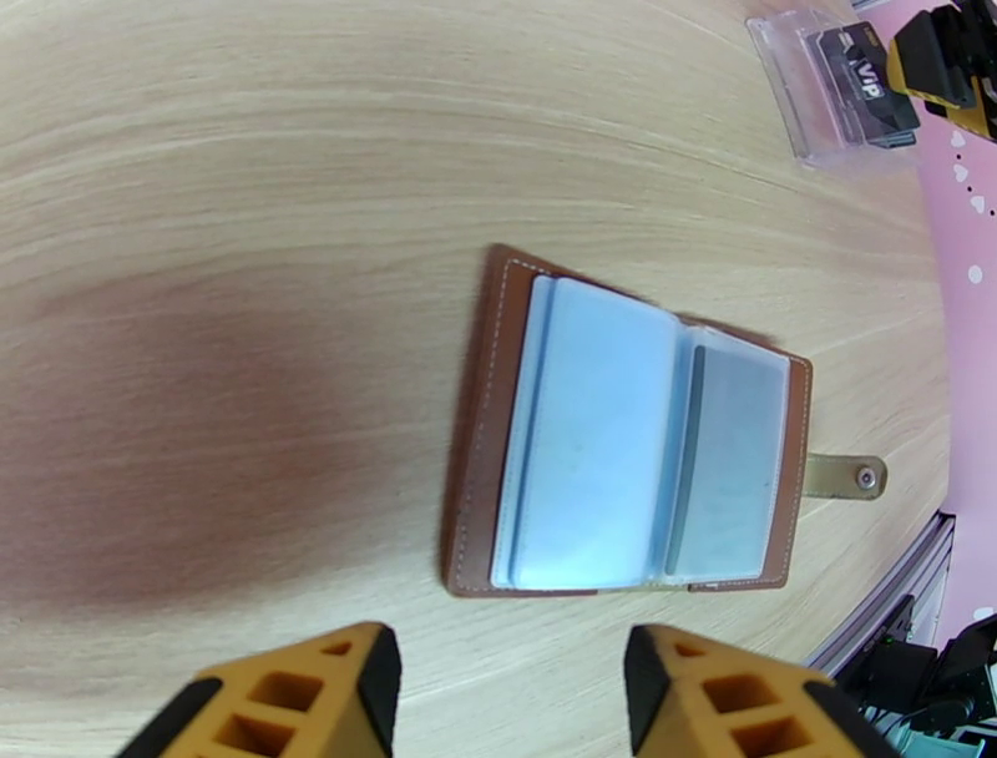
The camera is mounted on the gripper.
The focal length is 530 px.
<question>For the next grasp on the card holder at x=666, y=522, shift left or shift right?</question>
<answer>Confirmed: right.</answer>
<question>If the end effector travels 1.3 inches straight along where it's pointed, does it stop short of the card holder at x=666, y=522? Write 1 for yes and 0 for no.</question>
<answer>1</answer>
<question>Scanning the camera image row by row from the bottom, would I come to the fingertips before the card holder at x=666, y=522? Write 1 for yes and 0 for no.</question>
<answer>1.</answer>
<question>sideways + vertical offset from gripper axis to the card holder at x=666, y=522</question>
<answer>Shift 2.2 inches to the right and 1.5 inches down.</answer>
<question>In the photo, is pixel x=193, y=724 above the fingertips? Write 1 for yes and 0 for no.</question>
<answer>0.</answer>
